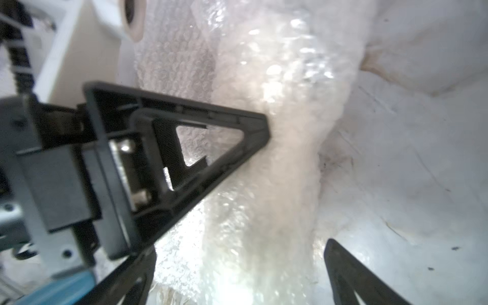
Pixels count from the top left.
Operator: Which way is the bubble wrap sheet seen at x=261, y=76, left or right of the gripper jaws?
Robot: Right, I think.
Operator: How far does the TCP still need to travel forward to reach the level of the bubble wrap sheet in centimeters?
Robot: The bubble wrap sheet is 3.6 centimetres ahead.
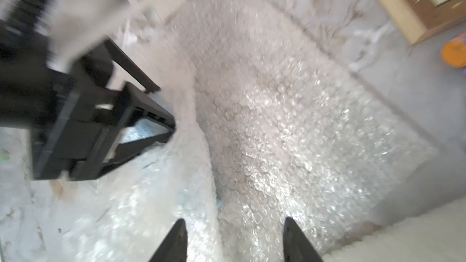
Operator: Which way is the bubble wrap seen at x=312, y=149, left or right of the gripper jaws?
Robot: Right, I think.
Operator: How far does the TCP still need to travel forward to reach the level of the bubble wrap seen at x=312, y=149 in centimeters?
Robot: The bubble wrap seen at x=312, y=149 is 11.8 centimetres ahead.
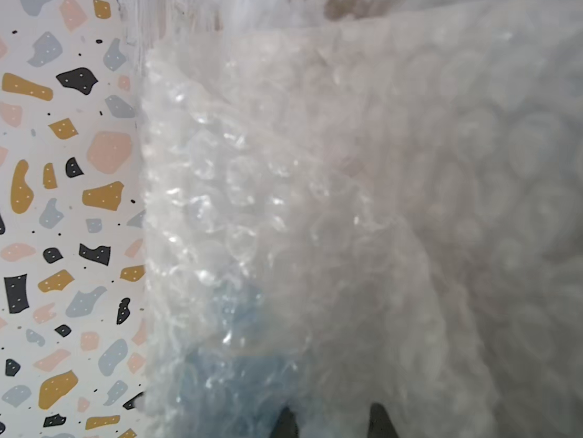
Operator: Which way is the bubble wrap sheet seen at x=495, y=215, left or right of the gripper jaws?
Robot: Right, I think.
